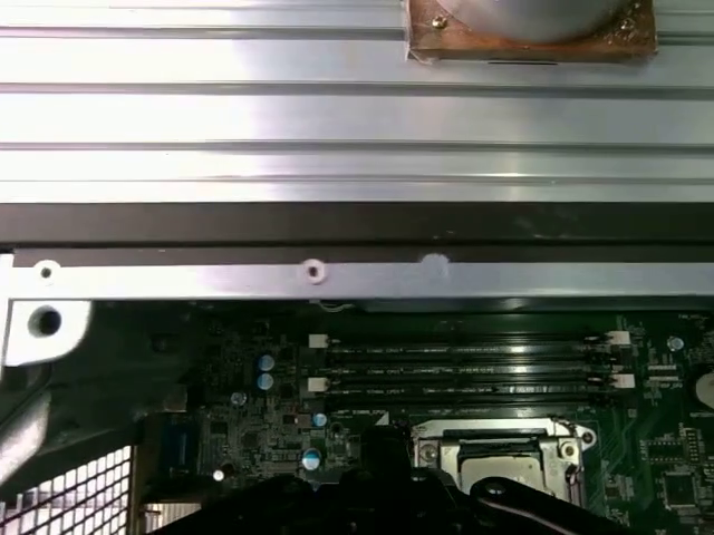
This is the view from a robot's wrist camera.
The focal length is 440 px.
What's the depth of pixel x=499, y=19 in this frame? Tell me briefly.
The distance from the camera to pixel x=499, y=19 is 27.2 cm.
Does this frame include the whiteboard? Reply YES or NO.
NO
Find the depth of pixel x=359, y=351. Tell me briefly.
Pixel x=359, y=351 is at a depth of 22.9 cm.
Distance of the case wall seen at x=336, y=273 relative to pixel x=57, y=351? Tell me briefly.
Taking depth into account, pixel x=57, y=351 and the case wall seen at x=336, y=273 are 5.5 cm apart.
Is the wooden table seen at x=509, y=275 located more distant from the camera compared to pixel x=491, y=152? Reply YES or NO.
I don't see a wooden table.
